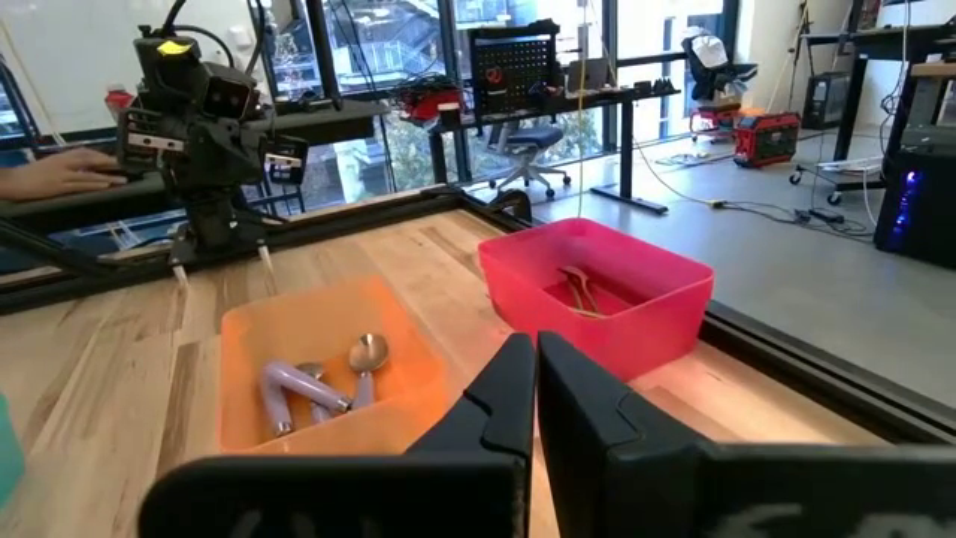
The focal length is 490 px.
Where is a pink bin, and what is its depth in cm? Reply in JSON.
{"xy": [622, 336], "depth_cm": 33.7}
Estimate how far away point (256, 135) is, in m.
0.514
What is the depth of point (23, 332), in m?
0.532
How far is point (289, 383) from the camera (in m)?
0.365
